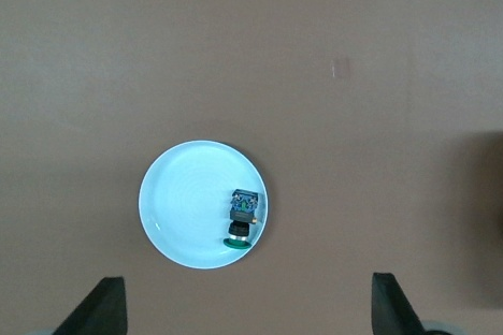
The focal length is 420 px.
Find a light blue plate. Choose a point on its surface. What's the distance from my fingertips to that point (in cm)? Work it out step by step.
Where the fingertips would meet: at (251, 282), depth ≈ 16.4 cm
Light blue plate: at (189, 185), depth ≈ 60.1 cm
Forward = object depth - fingertip depth = 60.1 - 16.4 = 43.7 cm
Right of the fingertips ≈ -11.7 cm
Down from the fingertips ≈ 2.5 cm
Total distance = sqrt(forward^2 + right^2 + down^2) = sqrt(43.7^2 + (-11.7)^2 + 2.5^2) = 45.3 cm
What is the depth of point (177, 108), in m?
0.601
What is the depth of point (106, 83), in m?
0.605
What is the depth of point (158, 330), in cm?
61.7
